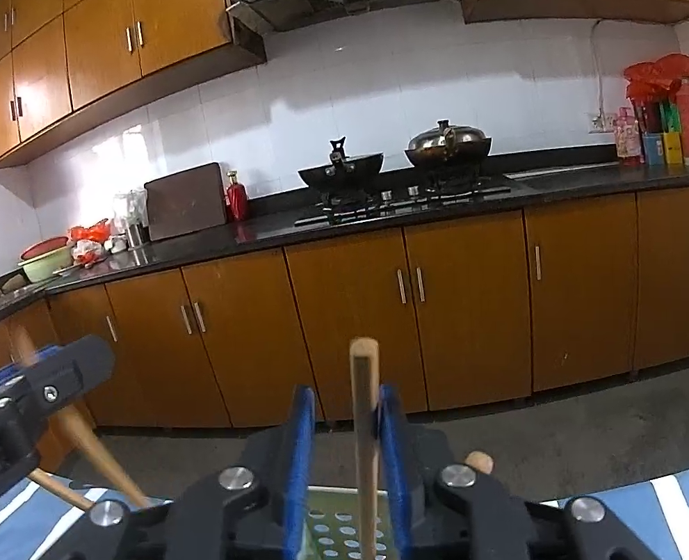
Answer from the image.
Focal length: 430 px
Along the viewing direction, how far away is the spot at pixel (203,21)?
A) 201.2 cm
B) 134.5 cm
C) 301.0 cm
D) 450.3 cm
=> B
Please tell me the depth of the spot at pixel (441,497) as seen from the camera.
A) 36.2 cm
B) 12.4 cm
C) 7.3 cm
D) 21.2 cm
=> C
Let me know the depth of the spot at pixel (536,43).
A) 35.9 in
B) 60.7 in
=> B
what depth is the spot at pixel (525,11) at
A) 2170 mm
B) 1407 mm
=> B
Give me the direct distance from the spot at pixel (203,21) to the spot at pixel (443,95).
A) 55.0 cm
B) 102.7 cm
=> B
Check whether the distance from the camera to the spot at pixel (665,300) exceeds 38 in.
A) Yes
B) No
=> A
